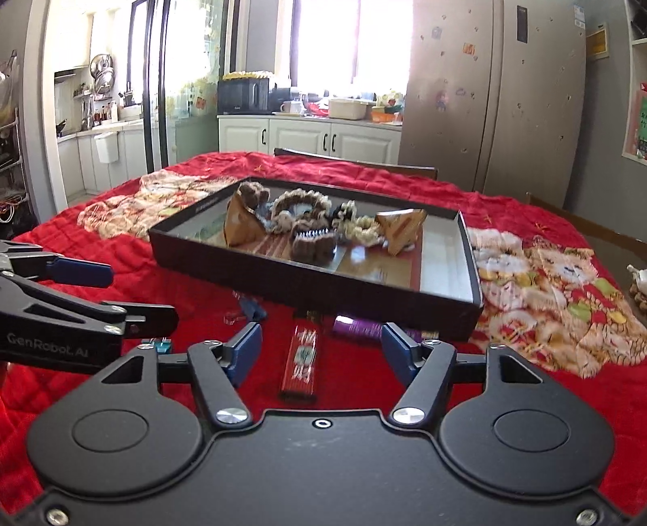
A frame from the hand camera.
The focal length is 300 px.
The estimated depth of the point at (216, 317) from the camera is 23.4 cm.
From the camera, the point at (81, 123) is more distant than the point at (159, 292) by 242.5 cm.
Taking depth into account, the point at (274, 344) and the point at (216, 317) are 5.7 cm apart.
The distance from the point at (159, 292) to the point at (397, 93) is 196.6 cm.
